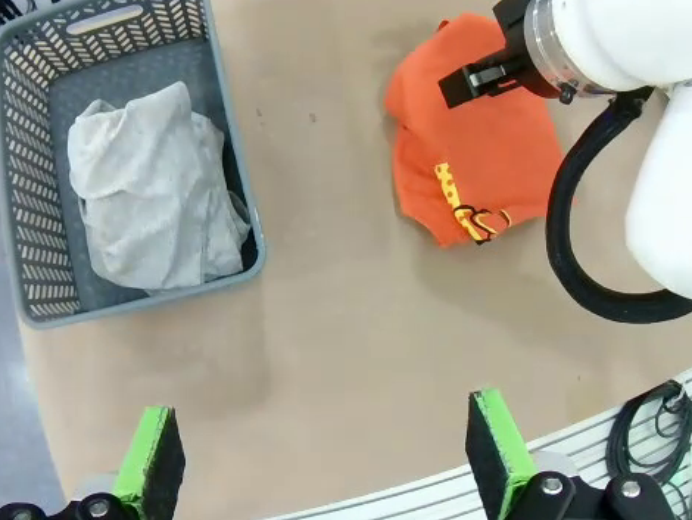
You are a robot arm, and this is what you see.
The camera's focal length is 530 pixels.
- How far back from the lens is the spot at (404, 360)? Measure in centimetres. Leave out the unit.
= 54.9
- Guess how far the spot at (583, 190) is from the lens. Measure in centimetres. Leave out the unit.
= 58.7
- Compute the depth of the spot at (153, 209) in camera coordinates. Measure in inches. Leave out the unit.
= 16.9
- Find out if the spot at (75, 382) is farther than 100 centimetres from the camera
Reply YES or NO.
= NO
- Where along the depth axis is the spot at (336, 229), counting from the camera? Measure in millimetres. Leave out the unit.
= 555
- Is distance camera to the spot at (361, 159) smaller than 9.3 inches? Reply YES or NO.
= NO
